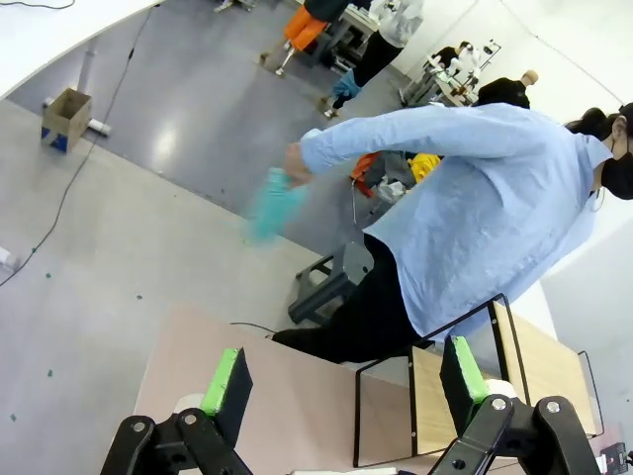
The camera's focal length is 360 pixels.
Between the spot at pixel x=223, y=198 and the spot at pixel x=63, y=322, the greater distance from the camera belongs to the spot at pixel x=223, y=198.
